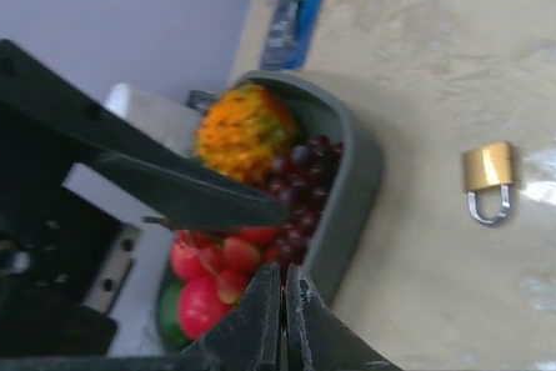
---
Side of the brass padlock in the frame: right.
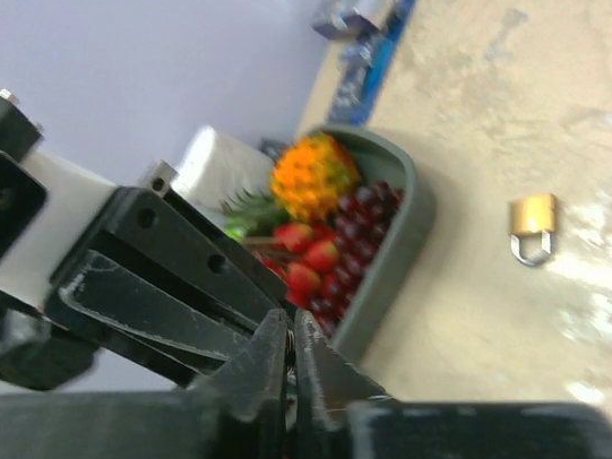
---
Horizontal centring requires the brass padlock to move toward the left.
